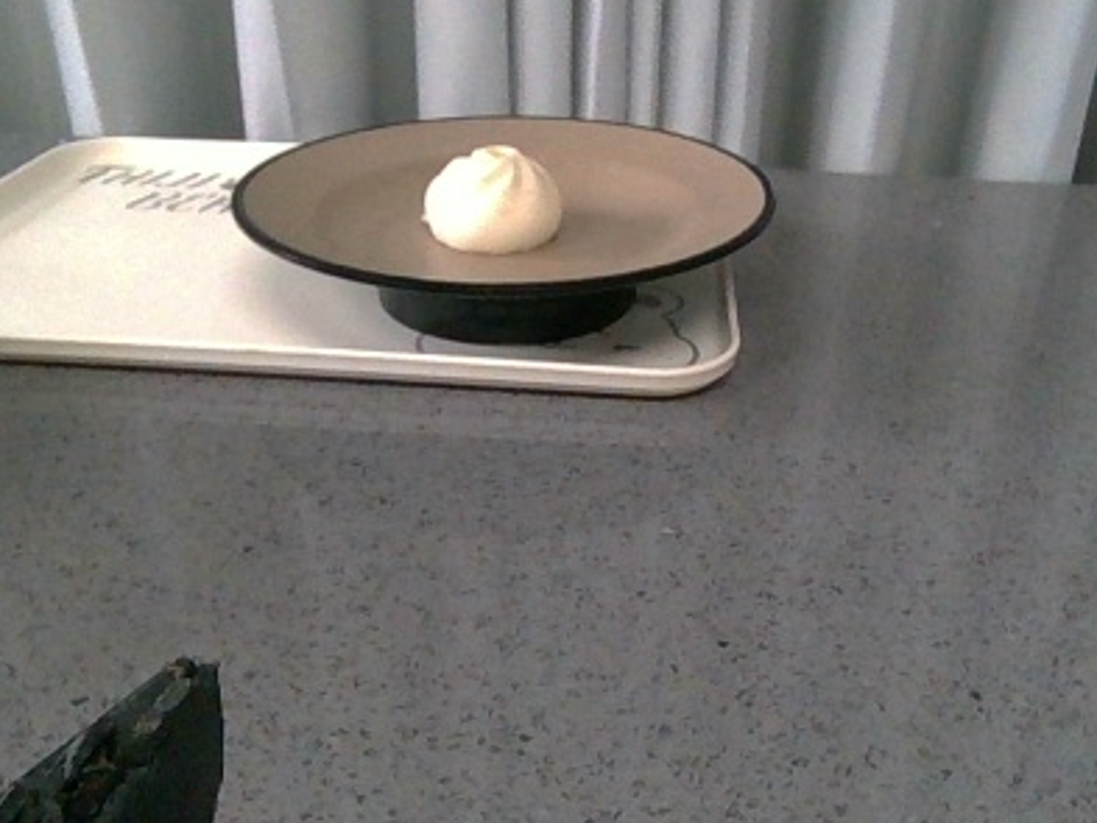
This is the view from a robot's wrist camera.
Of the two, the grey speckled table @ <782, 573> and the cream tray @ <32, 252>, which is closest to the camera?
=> The grey speckled table.
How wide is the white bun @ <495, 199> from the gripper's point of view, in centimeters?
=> 5.7 cm.
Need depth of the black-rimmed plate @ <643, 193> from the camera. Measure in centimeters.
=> 51.7 cm.
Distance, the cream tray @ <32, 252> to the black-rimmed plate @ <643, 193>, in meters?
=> 0.299 m.
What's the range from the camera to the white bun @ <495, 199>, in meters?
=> 0.456 m.
